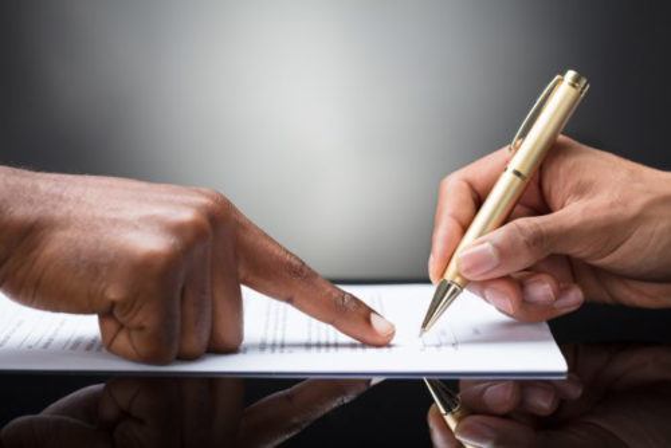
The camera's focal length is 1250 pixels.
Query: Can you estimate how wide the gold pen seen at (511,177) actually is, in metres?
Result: My estimate is 0.011 m.
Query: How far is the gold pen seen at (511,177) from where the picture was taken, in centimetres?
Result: 52.4 cm or so.
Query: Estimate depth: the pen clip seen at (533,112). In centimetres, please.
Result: 56.5 cm.
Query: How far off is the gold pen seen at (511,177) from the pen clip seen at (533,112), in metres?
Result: Around 0.054 m.
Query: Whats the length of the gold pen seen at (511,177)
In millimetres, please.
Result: It's 129 mm long.
